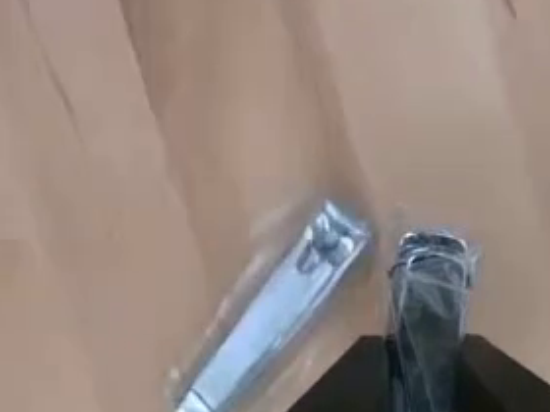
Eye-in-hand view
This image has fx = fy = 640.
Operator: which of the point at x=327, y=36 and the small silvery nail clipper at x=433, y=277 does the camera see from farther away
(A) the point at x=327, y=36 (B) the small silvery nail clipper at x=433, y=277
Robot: (A) the point at x=327, y=36
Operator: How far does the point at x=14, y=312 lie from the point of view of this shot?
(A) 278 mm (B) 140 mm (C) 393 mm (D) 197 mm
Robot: (D) 197 mm
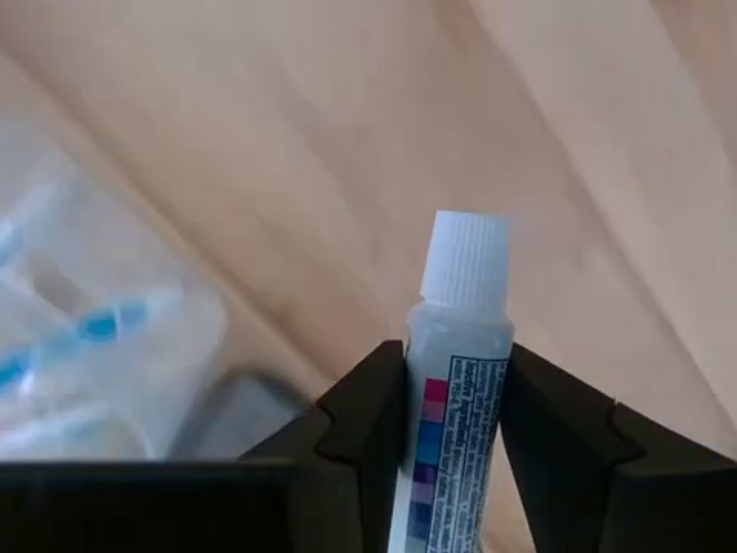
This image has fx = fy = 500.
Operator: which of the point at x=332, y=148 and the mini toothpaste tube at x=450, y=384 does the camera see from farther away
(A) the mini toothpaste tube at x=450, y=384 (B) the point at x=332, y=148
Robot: (B) the point at x=332, y=148
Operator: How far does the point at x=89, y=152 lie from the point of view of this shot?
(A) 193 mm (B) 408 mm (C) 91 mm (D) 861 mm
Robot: (A) 193 mm
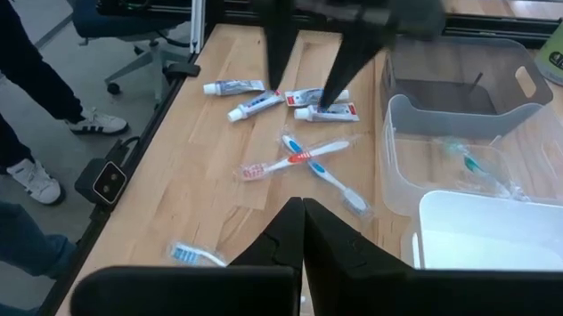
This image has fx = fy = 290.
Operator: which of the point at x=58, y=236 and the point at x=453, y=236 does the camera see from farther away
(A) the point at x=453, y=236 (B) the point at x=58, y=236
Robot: (B) the point at x=58, y=236
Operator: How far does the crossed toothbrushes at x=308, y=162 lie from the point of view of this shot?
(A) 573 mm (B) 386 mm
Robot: (B) 386 mm
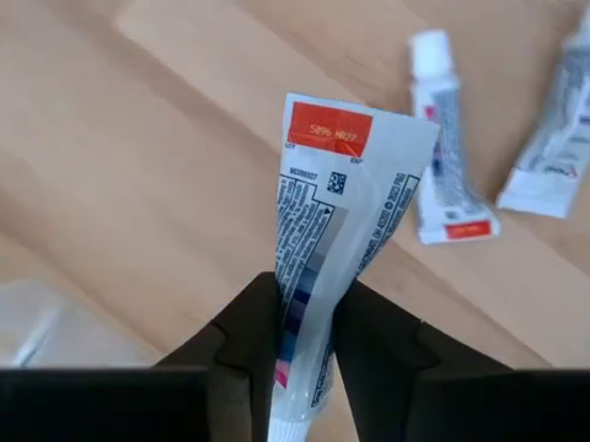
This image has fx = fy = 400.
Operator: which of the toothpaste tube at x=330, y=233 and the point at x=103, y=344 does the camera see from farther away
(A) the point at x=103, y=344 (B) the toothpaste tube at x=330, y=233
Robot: (A) the point at x=103, y=344
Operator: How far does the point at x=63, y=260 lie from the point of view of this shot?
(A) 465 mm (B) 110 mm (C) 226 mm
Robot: (C) 226 mm
